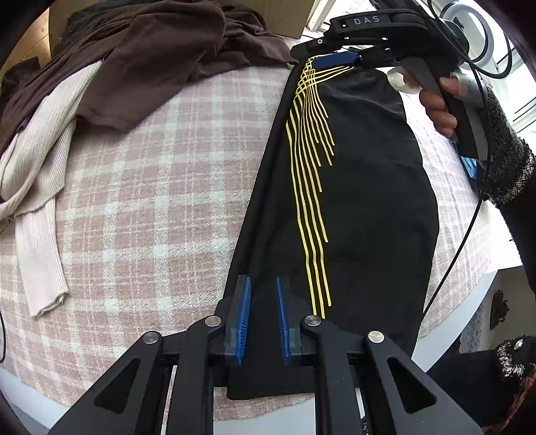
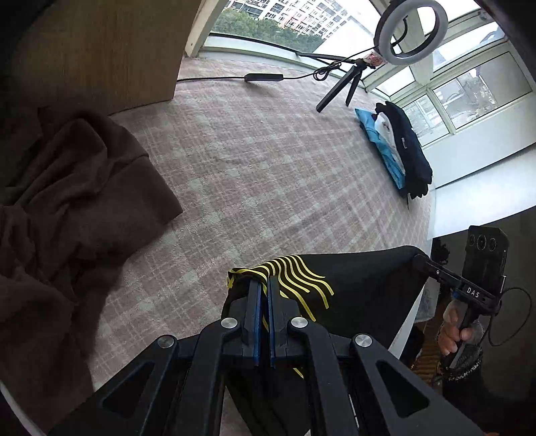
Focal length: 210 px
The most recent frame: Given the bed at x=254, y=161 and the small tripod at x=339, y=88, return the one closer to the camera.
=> Pretty sure it's the bed.
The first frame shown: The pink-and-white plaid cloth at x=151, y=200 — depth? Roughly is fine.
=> 15 cm from the camera.
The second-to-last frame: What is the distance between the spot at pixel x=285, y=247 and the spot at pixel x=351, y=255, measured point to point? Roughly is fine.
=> Approximately 6 cm.
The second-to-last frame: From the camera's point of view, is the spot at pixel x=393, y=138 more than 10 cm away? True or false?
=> true
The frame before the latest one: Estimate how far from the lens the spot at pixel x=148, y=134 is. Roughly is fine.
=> Close to 16 cm.
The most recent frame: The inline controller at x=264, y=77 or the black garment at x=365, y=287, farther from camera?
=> I'd go with the inline controller.
